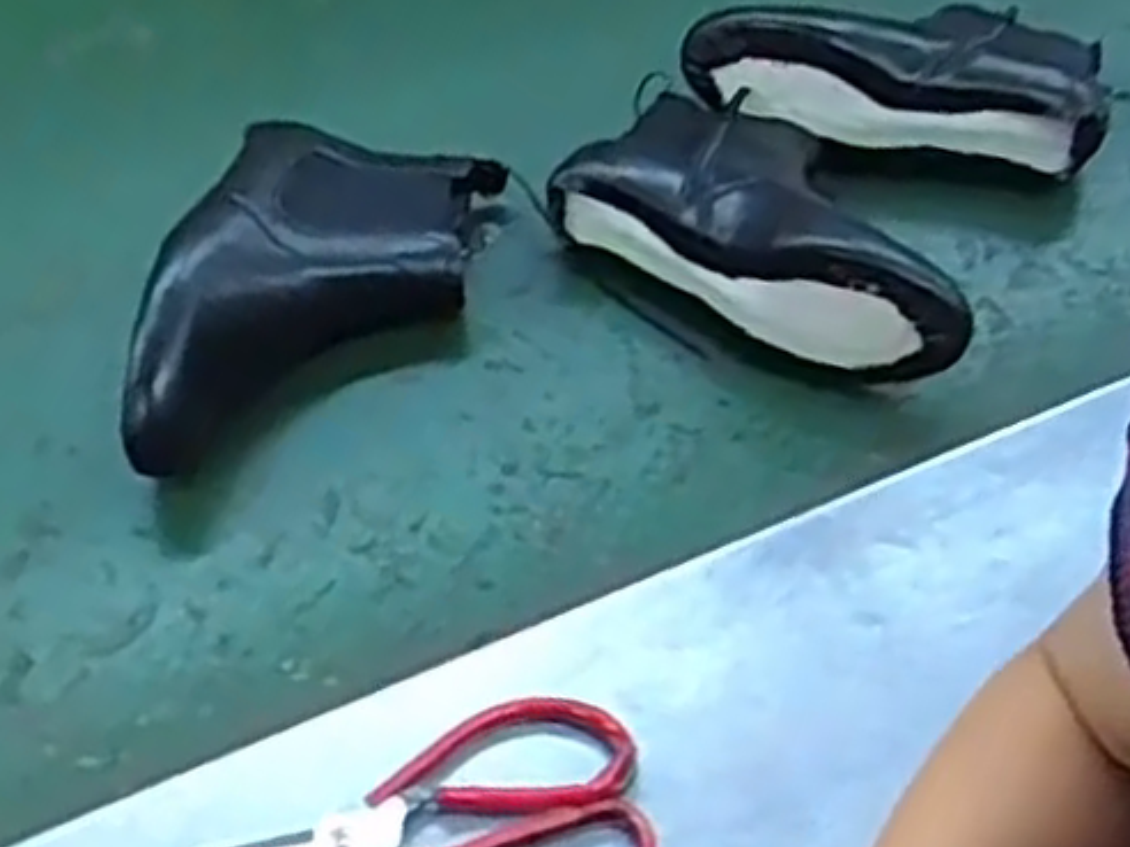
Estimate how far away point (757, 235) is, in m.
0.811
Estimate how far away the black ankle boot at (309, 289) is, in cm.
82.0
